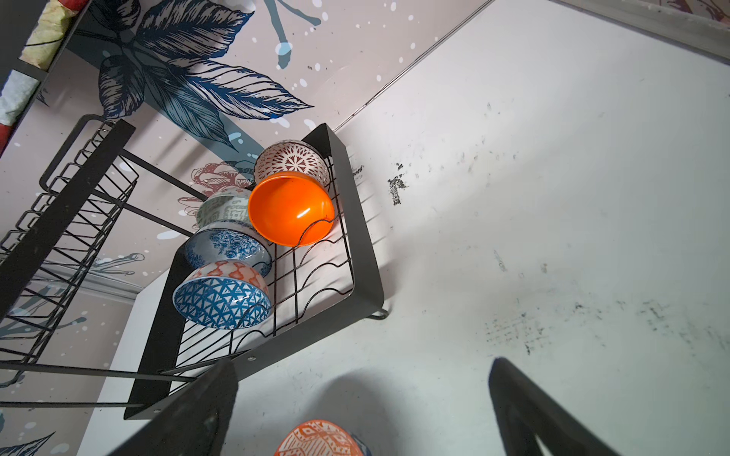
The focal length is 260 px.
Q: How should the gripper move laterally to line up with the plain orange bowl at (290, 201): to the right or to the left? Format: JSON
A: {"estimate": "left"}
Q: with the patterned bowl at (287, 155) stationary, does the gripper need to move left to line up with it? Format: JSON
A: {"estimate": true}
Q: Is the gripper's fingertip position past the patterned bowl at (287, 155) after moving 100 mm forward? Format: JSON
A: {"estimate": false}
Q: After a forward step of 400 mm, would the gripper's fingertips sit short of the plain orange bowl at (290, 201)? Format: JSON
A: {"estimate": false}
